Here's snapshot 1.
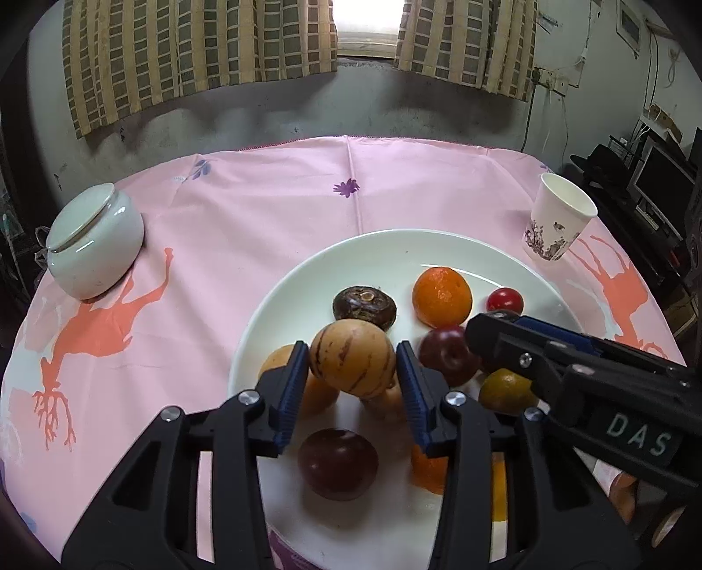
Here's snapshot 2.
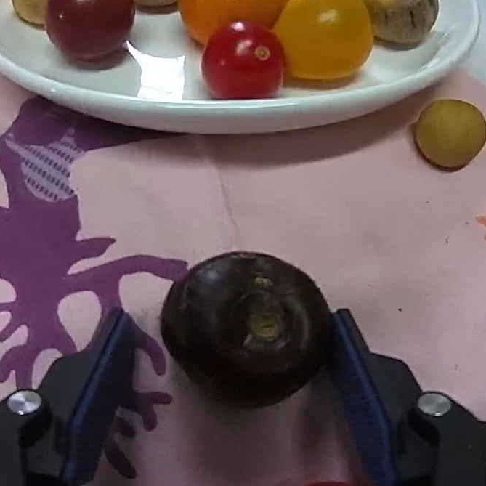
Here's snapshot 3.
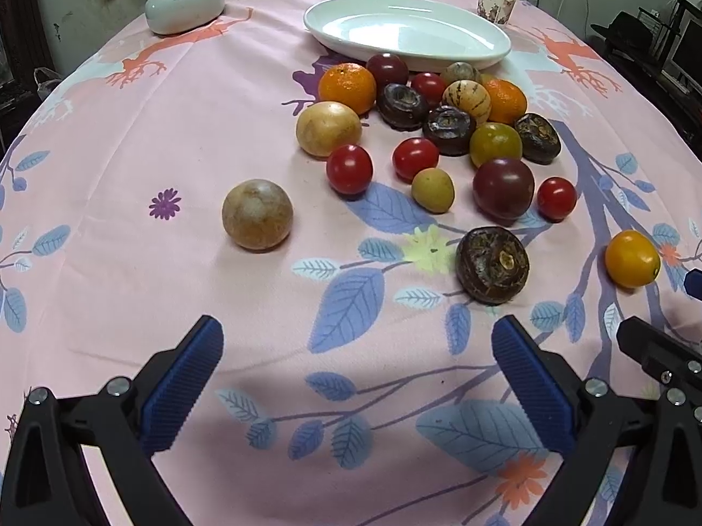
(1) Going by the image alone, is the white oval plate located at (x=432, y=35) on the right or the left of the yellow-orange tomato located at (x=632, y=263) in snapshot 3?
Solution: left
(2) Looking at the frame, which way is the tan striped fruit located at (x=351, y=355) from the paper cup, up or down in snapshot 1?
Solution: down
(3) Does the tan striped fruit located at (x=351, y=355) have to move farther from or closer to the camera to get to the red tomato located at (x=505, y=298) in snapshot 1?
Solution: farther
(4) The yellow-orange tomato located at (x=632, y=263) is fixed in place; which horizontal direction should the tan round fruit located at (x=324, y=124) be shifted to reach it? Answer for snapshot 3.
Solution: right
